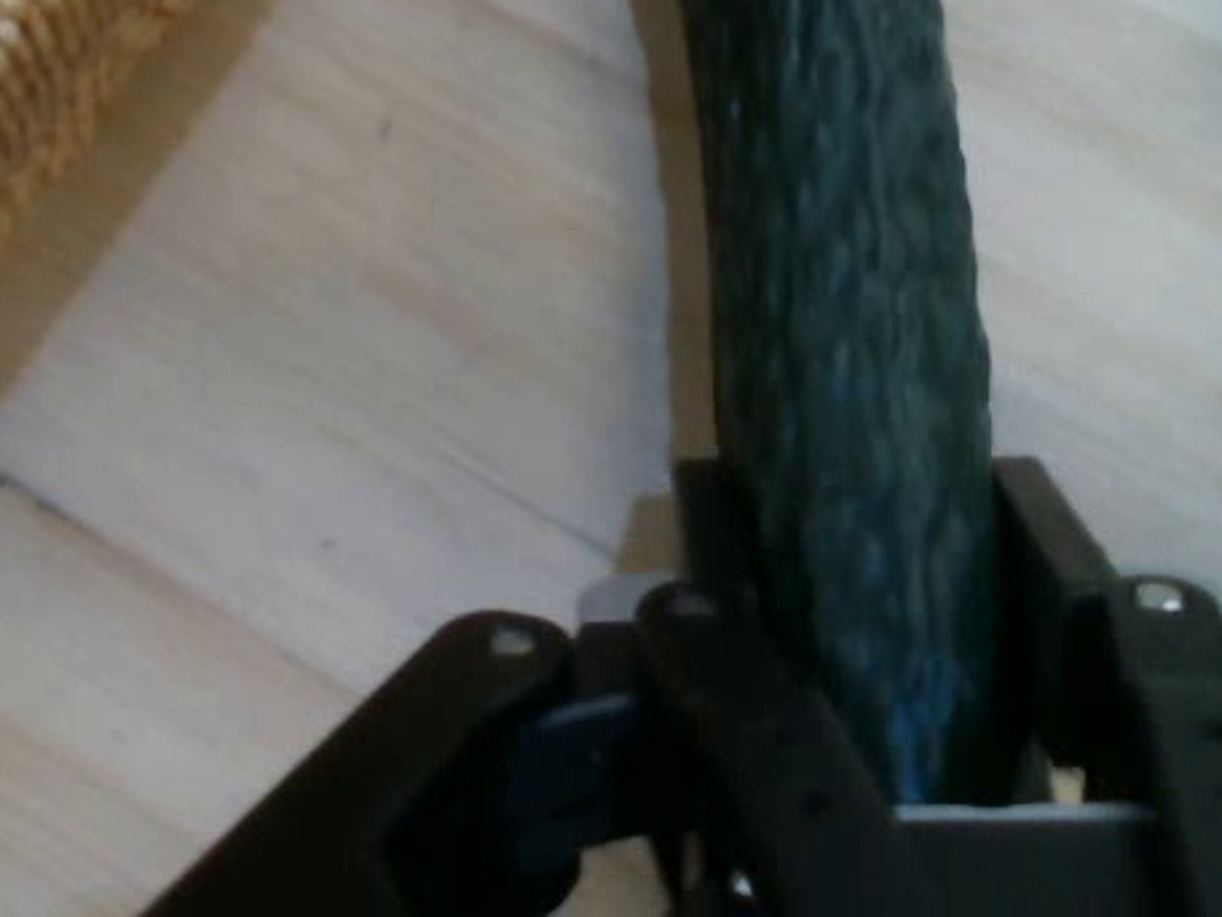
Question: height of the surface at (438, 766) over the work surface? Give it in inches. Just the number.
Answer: 3.7

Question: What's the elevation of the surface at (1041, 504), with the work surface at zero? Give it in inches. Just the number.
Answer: 2.2

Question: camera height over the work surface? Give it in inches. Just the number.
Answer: 8.4

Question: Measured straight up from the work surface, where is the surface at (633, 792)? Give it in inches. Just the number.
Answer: 2.8

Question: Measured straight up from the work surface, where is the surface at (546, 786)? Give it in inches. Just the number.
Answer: 3.0

